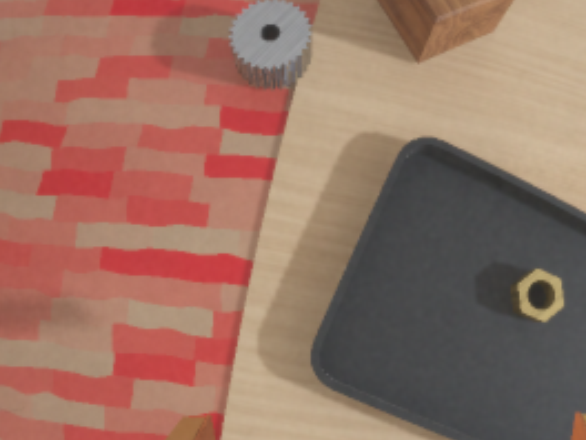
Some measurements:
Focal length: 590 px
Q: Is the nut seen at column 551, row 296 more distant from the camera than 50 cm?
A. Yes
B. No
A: B
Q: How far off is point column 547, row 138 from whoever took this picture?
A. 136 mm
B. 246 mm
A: B
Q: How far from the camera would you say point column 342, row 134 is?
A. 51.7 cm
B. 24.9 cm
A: B
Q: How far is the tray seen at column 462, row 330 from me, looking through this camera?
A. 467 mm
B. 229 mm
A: B
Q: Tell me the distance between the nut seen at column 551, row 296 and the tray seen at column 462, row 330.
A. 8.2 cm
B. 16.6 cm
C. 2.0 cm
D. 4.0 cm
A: D
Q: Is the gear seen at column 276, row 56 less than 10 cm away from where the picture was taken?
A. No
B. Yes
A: A
